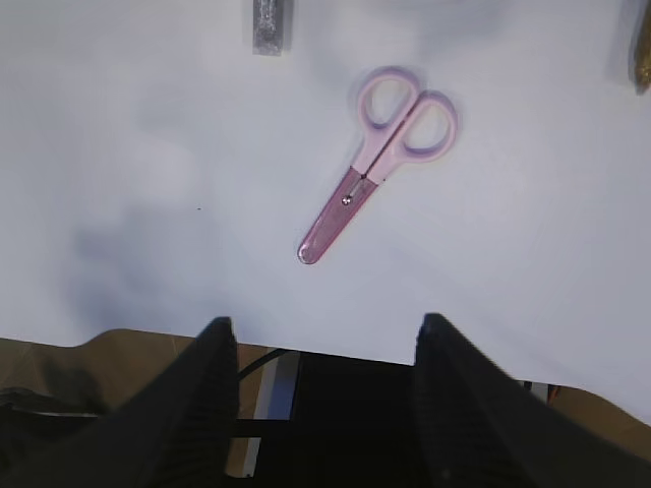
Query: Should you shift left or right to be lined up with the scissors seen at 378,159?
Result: right
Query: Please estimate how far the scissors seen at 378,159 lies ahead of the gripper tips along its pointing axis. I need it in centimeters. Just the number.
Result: 15.1
